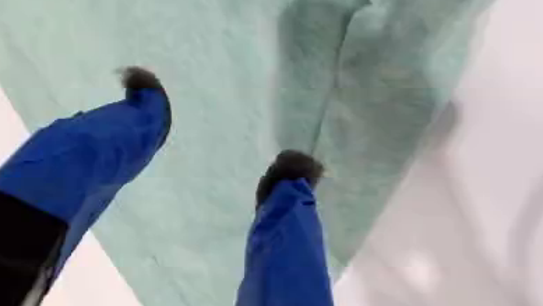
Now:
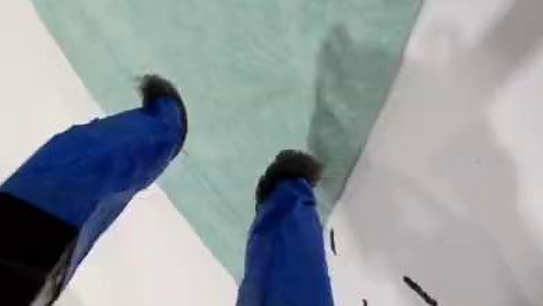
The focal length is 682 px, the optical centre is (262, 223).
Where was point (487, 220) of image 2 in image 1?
out of view
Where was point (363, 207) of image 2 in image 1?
[342, 296]
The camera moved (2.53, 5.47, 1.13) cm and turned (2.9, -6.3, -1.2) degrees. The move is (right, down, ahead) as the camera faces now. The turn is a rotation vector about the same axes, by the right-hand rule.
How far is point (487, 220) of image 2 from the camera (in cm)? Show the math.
In image 1: out of view, so can't triangulate
Depth by eye ≈ 25.1 cm
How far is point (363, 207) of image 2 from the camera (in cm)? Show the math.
In image 1: (342, 296)
Lens distortion: small
Corrected for the turn = (342, 296) rotated by (-2.9, 6.3, 1.2) degrees = (418, 335)
Parallax in y = 335 - 207 = 128 px
Pixels from centre = 335 - 223 = 112 px
Depth = (focal length × move down - pixels from centre × move ahead) / parallax = (682 × 5.47 - 112 × 1.13) / 128 = (3730.54 - 126.56) / 128 = 3603.98 / 128 = 28.2 cm
